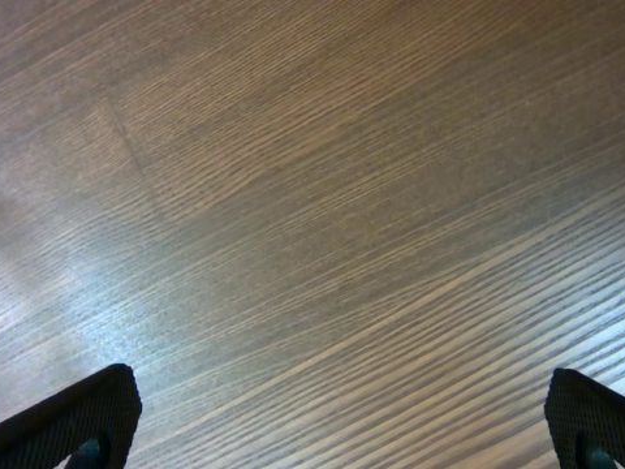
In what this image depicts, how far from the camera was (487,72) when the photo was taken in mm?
261

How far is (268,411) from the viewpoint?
11.20 inches

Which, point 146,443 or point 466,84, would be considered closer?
point 466,84

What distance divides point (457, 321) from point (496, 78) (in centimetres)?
15.8

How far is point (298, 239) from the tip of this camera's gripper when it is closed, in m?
0.19

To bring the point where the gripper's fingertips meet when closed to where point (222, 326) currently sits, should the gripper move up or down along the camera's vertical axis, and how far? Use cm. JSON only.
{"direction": "down", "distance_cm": 2.7}

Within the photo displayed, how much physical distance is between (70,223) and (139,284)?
0.06 metres

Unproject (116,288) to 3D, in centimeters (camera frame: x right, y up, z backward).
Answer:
(-13.2, -3.7, -29.6)

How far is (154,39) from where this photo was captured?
28.9 cm

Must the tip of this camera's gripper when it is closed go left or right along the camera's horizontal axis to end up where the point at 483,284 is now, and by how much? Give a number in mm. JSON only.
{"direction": "right", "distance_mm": 103}

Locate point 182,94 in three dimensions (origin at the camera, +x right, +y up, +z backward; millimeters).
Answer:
(-86, 93, -287)

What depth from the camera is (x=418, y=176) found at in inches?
10.56

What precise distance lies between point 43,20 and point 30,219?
13.6 cm

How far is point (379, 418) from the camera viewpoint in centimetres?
27.5

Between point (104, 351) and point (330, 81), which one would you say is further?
point (104, 351)

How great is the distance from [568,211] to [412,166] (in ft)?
0.34

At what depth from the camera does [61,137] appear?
299 millimetres

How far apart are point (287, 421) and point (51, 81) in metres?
0.28

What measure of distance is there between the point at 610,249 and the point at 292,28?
0.819 feet

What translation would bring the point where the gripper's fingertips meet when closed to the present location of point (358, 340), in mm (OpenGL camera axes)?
(24, -35, -181)

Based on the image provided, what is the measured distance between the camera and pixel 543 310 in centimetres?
26.0

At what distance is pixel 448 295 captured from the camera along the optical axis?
26.7cm

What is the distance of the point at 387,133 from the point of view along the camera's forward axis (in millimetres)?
270

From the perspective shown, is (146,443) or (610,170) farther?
(146,443)

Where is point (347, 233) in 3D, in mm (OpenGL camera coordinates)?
(23, 0, -275)
